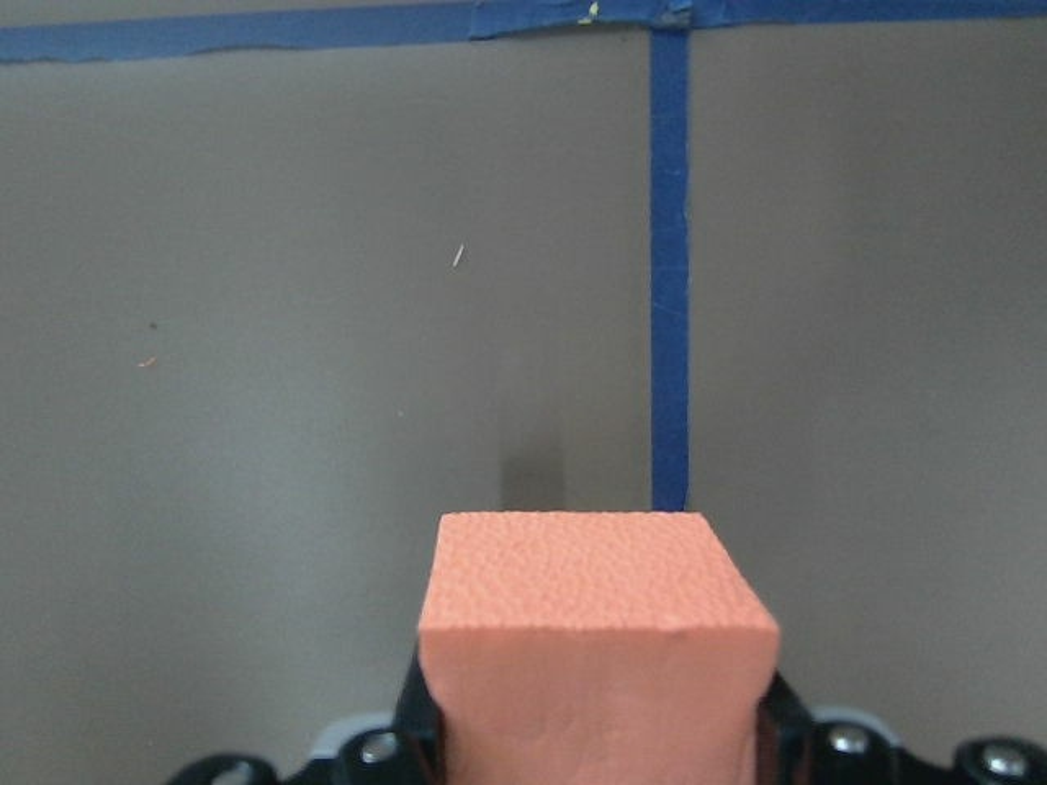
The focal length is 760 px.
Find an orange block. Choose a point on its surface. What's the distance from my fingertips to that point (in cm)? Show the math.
Where the fingertips would meet: pixel (583, 668), depth ≈ 16.0 cm
Orange block: pixel (597, 646), depth ≈ 12.7 cm
Ahead = object depth - fingertip depth = 12.7 - 16.0 = -3.3 cm
Right of the fingertips ≈ 0.0 cm
Down from the fingertips ≈ -1.6 cm
Total distance = √(ahead² + right² + down²) = √((-3.3)² + 0.0² + (-1.6)²) = 3.7 cm
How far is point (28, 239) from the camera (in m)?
0.201
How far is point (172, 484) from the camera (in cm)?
20.8
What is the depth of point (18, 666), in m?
0.216
